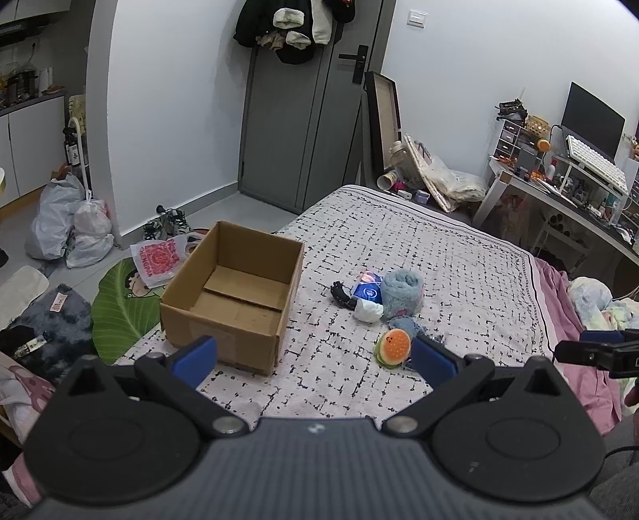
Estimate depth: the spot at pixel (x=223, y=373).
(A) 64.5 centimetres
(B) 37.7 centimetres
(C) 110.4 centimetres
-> (B)
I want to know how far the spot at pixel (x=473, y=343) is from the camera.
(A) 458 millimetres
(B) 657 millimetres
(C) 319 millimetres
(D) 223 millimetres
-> (A)
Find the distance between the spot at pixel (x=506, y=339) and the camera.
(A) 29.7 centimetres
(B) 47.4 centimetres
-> (B)
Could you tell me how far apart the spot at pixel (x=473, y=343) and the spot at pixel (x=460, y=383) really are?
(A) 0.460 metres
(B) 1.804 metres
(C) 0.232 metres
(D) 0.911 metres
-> (A)
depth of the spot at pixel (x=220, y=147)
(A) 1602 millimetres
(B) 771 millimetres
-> (A)
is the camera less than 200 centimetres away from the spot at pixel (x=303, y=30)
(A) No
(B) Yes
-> (B)
